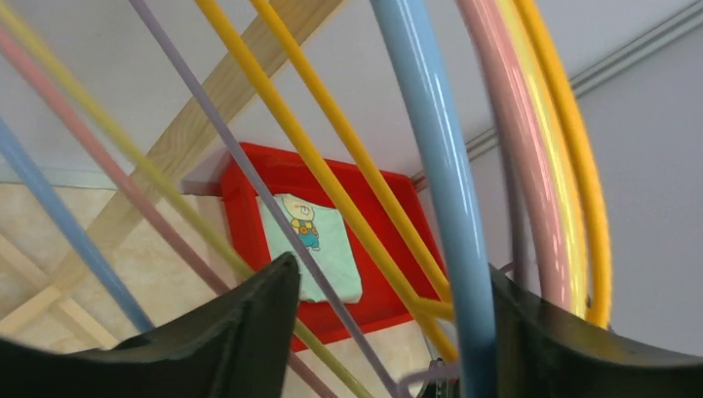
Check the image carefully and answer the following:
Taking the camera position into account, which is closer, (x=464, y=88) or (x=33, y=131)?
(x=33, y=131)

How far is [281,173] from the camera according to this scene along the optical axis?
2.226 feet

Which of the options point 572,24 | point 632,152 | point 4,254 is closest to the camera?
point 4,254

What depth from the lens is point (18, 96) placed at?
1.344ft

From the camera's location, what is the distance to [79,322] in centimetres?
41.4

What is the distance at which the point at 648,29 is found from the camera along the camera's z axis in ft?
2.092

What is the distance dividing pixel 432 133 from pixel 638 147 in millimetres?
746

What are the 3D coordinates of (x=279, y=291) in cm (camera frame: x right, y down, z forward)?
(-1.9, 2.5, 11.5)

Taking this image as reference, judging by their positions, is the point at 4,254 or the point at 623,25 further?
the point at 623,25

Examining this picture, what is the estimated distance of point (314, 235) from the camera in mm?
695

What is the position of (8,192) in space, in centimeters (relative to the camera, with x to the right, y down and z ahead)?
(-34.6, -0.6, 44.6)

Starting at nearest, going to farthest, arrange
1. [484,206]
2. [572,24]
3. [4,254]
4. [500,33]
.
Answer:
1. [500,33]
2. [4,254]
3. [572,24]
4. [484,206]

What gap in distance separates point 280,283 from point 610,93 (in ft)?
2.521

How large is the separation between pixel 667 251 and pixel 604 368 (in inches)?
29.45

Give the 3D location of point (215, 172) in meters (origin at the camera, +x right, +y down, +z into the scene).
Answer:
(-0.195, -0.039, 0.626)

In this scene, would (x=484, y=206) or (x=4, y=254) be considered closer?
(x=4, y=254)

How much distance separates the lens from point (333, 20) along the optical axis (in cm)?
43.9

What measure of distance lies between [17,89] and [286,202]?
36.0cm

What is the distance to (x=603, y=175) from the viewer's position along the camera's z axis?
2.278ft

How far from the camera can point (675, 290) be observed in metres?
0.618

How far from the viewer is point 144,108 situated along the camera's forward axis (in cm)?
47.9

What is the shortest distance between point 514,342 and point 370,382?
2.076ft

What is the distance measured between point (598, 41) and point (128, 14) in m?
0.634
